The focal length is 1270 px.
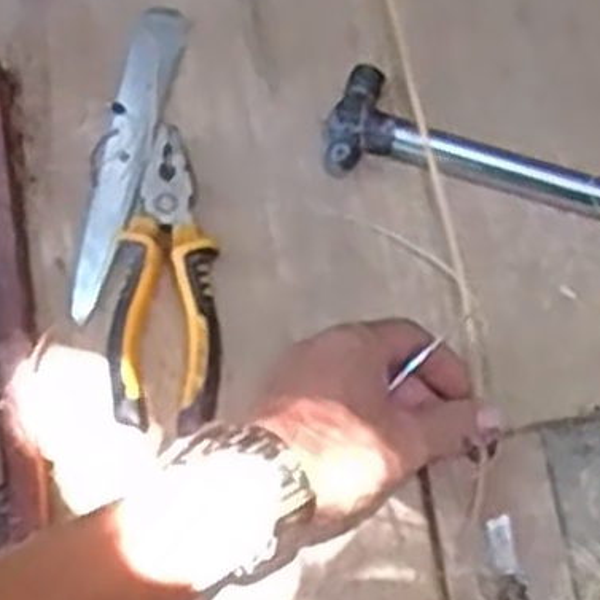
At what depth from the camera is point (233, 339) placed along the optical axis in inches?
24.71

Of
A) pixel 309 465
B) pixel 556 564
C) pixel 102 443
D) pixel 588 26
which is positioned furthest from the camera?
pixel 588 26

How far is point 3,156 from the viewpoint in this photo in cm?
65.3

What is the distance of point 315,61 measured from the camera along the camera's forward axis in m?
0.68

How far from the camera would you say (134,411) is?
1.999ft

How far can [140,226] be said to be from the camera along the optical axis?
63.6 centimetres

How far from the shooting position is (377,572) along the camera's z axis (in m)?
0.58

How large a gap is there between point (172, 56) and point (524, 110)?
0.620 ft

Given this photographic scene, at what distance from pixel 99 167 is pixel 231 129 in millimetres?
70

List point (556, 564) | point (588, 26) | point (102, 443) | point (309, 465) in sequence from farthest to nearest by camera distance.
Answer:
point (588, 26) > point (102, 443) > point (556, 564) > point (309, 465)

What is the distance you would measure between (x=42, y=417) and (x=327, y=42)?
0.812 ft

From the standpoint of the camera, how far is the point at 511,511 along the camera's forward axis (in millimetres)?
564

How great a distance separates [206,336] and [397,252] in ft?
0.35

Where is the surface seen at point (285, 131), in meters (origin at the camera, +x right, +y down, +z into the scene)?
(-0.007, -0.087, 0.670)

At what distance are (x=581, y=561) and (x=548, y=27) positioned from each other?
0.29 meters

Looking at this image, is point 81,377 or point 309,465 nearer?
point 309,465

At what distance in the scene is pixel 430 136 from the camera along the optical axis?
0.64m

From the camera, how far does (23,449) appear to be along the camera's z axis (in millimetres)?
597

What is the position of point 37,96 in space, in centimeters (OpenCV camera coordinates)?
(-13.7, -10.6, 69.1)

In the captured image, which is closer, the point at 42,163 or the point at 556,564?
the point at 556,564

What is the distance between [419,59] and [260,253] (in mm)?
130

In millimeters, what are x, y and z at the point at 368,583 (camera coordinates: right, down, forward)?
(31, 131, 581)

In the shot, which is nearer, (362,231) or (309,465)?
(309,465)
